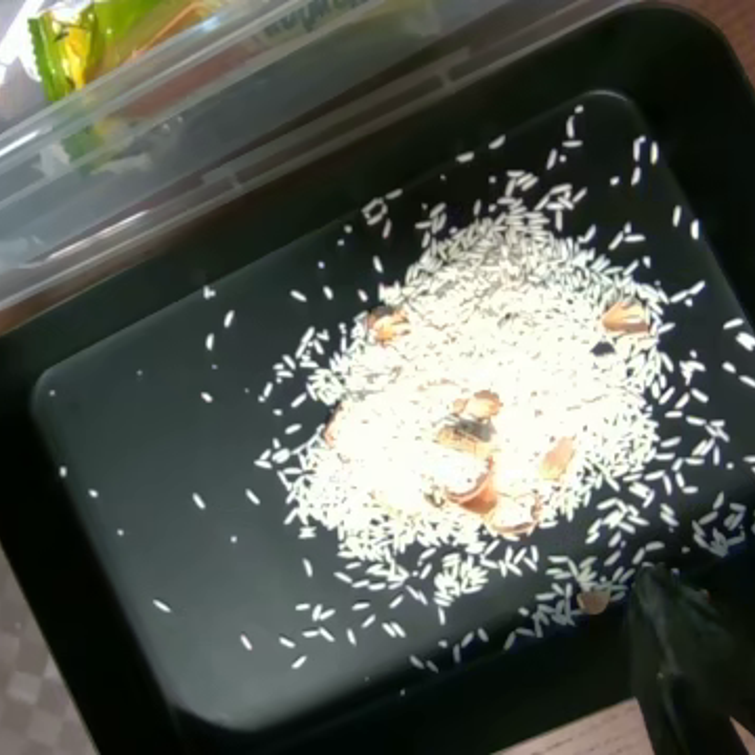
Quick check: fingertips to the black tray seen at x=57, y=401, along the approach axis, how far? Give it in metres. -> approximately 0.162 metres
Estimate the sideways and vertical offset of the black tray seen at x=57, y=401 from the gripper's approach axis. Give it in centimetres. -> 8.7 centimetres left, then 4.7 centimetres down
